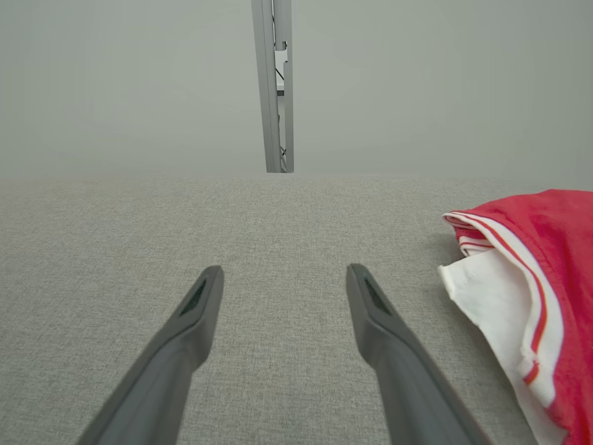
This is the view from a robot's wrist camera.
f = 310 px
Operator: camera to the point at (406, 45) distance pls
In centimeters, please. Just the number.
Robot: 59.1
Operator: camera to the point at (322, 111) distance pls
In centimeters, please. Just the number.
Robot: 66.2
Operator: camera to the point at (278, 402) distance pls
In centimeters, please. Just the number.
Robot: 15.4
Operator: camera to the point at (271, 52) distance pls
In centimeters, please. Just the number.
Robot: 60.8
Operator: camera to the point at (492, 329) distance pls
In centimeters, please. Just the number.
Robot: 16.8
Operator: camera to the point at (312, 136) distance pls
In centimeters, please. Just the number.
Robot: 69.0
